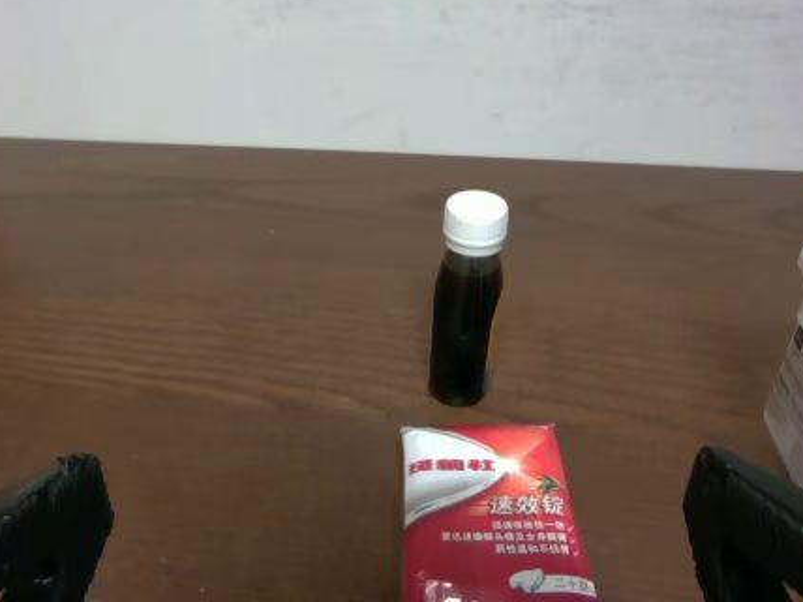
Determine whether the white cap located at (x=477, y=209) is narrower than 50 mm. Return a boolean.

True

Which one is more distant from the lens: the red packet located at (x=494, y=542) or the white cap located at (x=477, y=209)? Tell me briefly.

Probably the white cap.

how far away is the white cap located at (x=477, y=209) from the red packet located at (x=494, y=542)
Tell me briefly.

140 mm

